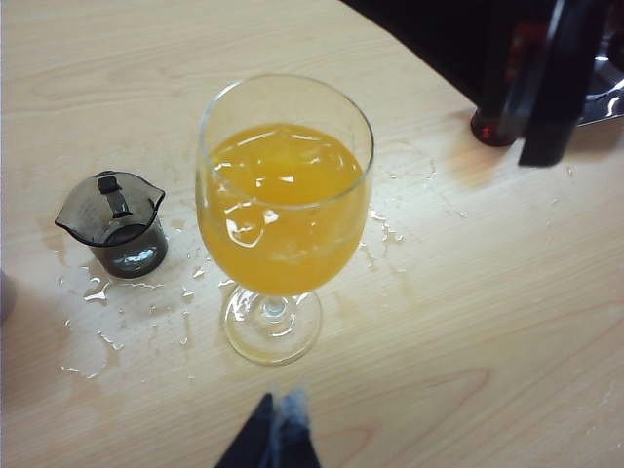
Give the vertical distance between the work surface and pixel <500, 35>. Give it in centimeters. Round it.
26 centimetres

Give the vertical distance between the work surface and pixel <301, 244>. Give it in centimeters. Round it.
17 centimetres

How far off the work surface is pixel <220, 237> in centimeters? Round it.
17 centimetres

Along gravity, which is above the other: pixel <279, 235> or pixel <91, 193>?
Pixel <279, 235>

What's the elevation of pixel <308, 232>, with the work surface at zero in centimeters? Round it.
18 centimetres

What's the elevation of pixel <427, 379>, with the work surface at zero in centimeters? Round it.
0 centimetres

